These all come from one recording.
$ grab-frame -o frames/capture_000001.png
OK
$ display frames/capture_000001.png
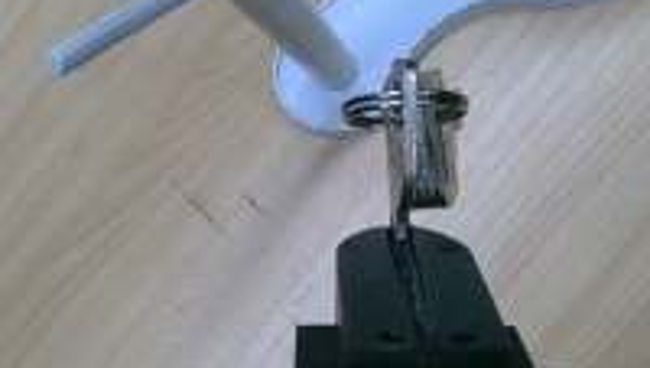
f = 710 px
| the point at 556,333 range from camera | 298 millimetres |
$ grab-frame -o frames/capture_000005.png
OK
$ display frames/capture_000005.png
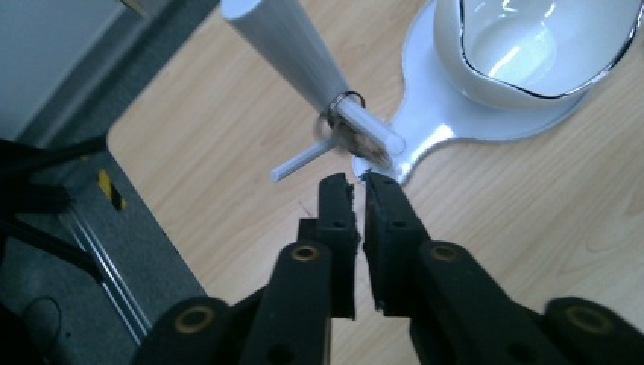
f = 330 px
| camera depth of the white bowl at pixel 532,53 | 292 millimetres |
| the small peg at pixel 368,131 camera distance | 123 millimetres |
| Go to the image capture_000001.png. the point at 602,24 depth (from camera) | 310 millimetres |
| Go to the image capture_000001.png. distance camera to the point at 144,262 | 348 millimetres |
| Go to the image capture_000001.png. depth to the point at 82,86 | 367 millimetres |
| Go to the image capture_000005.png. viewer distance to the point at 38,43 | 1209 millimetres |
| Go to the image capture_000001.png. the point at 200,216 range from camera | 343 millimetres |
